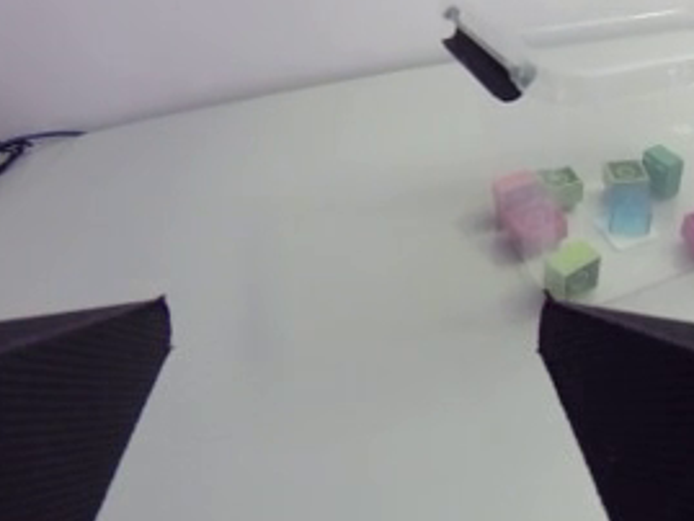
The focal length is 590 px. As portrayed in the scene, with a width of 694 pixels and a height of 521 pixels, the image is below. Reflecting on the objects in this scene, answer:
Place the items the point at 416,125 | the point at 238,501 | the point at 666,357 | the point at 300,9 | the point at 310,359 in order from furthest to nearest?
the point at 300,9
the point at 416,125
the point at 310,359
the point at 238,501
the point at 666,357

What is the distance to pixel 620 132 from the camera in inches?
11.15

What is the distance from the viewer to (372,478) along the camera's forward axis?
0.300 meters

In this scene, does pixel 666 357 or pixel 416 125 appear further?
pixel 416 125

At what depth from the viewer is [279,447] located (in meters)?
0.324

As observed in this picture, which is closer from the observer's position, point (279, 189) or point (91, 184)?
point (279, 189)

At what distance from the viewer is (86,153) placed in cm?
67.0

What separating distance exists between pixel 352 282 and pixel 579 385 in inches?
13.24

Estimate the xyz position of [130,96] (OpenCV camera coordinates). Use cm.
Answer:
(-28.3, -20.5, 70.1)

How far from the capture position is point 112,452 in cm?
8.5

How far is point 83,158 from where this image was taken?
0.661 meters

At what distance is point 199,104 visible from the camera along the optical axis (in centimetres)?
72.2

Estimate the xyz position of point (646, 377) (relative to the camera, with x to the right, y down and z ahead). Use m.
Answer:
(0.041, 0.017, 0.072)

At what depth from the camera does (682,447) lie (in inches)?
2.50

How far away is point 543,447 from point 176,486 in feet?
0.665

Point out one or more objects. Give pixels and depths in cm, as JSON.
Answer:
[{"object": "duplo bricks", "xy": [633, 207], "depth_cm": 32.1}, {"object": "container", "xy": [661, 11], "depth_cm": 39.2}]

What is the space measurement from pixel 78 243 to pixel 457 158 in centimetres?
36.9

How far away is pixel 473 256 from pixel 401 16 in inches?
15.43
